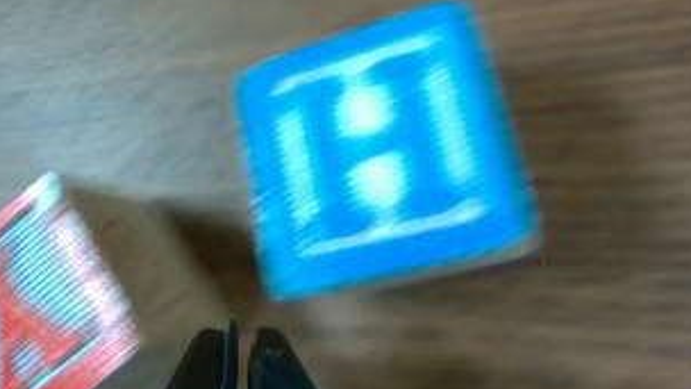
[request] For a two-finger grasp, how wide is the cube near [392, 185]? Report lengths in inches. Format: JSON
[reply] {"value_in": 1.2}
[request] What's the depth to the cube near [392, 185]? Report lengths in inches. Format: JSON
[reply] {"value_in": 3.4}
